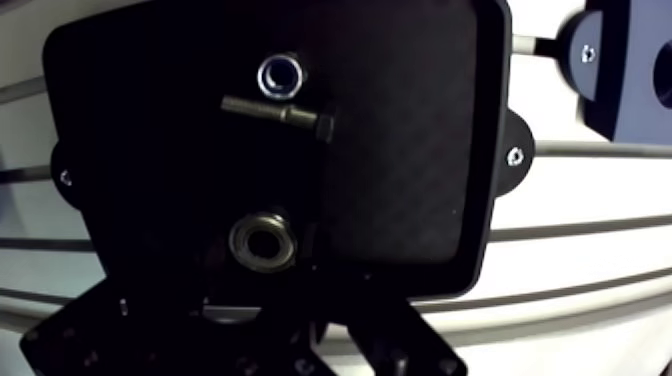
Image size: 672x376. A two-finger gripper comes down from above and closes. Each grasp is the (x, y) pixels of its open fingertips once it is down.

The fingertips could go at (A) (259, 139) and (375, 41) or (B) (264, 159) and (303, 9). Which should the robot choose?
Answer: B

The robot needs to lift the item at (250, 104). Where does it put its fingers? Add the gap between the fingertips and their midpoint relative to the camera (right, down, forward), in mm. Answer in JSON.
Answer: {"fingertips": [[270, 144], [298, 25]], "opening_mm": 50, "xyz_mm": [-19, -44, 145]}

